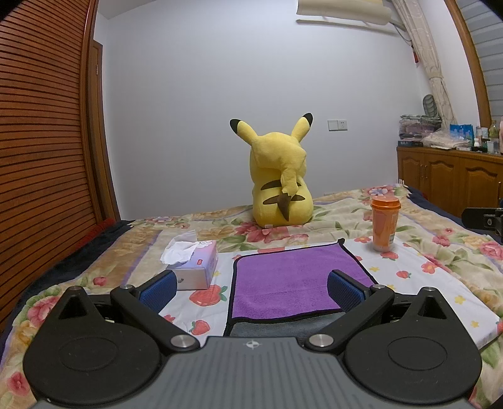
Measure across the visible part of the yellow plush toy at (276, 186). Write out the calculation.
Actual span ≈ 35.5 cm
Endpoints: (272, 132), (279, 225)
Span in pixels = √((279 - 272)² + (225 - 132)²) = 93 px
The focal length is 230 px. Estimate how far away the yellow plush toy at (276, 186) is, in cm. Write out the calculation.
Distance = focal length · actual span / span in pixels = 230 · 35.5 / 93 = 87.8 cm
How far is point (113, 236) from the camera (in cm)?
82.1
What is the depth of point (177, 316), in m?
0.395
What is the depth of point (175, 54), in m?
1.529
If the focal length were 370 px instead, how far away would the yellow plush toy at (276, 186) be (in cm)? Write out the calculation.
Distance = focal length · actual span / span in pixels = 370 · 35.5 / 93 = 141.2 cm
